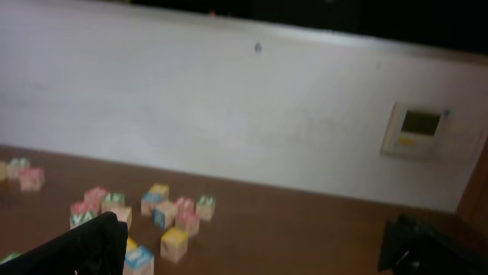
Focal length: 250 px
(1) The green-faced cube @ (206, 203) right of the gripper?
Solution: No
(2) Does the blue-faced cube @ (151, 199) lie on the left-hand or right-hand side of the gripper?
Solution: left
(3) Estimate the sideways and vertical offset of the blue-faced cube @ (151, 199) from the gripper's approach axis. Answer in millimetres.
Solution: left by 171, then down by 226
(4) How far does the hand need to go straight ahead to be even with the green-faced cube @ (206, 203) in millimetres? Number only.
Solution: 305
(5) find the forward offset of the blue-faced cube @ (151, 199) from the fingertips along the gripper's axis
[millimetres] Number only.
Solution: 297
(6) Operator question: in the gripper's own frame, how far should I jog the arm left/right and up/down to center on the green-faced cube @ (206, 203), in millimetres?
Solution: left by 70, then down by 241
